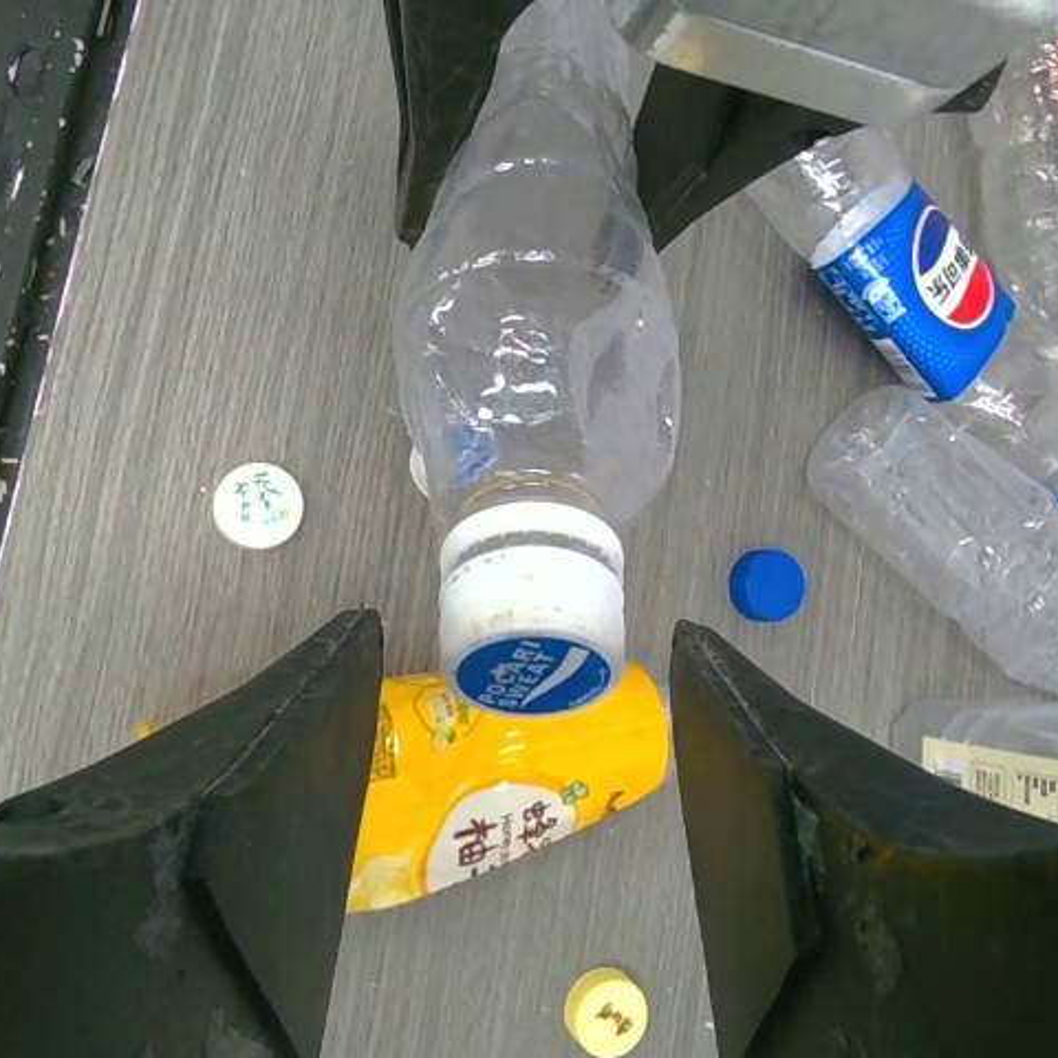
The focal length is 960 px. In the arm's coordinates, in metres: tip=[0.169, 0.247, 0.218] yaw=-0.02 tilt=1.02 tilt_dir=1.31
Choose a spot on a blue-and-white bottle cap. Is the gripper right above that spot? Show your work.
Blue-and-white bottle cap: at (530, 629)
Where the gripper would land: (518, 639)
Gap right in the image ≈ -0.002 m
Gap up in the image ≈ 0.002 m
Image right, in the arm's axes = (cos(yaw), sin(yaw)) = (cos(-0.02), sin(-0.02)) = (1.000, -0.020)
Image up, in the arm's axes = (-sin(yaw), cos(yaw)) = (0.020, 1.000)
Move = gap right × image right + gap up × image up = -0.002 × (1.000, -0.020) + 0.002 × (0.020, 1.000) = (-0.002, 0.002) m
Target = tip + move = (0.169, 0.247) + (-0.002, 0.002) = (0.167, 0.249) m
Distance to move = √((-0.002)² + 0.002²) = 0.003 m
Lined up (within 0.02 m)? 0.003 < 0.02, so yes
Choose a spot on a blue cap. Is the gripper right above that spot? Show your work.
Blue cap: at (763, 578)
Where the gripper would land: (518, 639)
Gap right in the image ≈ 0.175 m
Gap up in the image ≈ 0.020 m
Image right, in the arm's axes = (cos(yaw), sin(yaw)) = (cos(-0.02), sin(-0.02)) = (1.000, -0.020)
Image up, in the arm's axes = (-sin(yaw), cos(yaw)) = (0.020, 1.000)
Move = gap right × image right + gap up × image up = 0.175 × (1.000, -0.020) + 0.020 × (0.020, 1.000) = (0.175, 0.017) m
Target = tip + move = (0.169, 0.247) + (0.175, 0.017) = (0.344, 0.264) m
Distance to move = √(0.175² + 0.017²) = 0.176 m
Lined up (within 0.02 m)? 0.176 ≥ 0.02, so no
